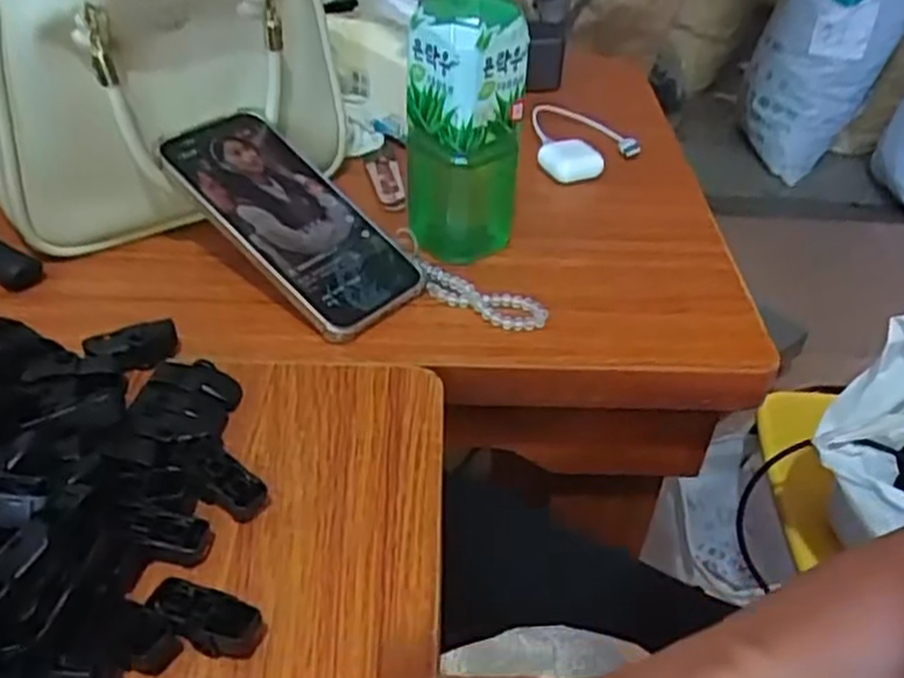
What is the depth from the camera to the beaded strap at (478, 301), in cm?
50.5
